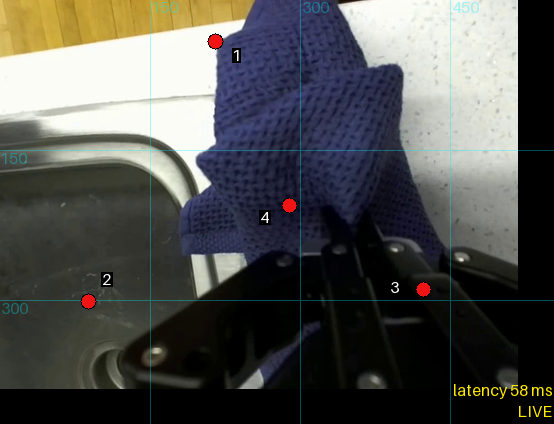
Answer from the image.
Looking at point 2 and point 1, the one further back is point 2.
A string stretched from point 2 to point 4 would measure 40.8 centimetres.
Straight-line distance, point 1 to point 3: 20.6 centimetres.
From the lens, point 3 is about 9.5 centimetres away.
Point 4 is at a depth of 15.2 centimetres.
